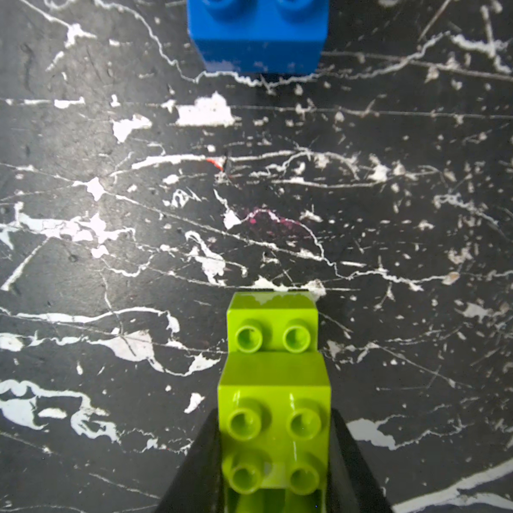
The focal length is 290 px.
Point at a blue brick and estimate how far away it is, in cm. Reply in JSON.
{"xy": [251, 36], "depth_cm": 6.5}
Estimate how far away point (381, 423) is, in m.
0.13
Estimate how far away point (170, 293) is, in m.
0.12
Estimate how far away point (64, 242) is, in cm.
11.4
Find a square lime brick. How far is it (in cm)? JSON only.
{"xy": [271, 319], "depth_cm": 9.0}
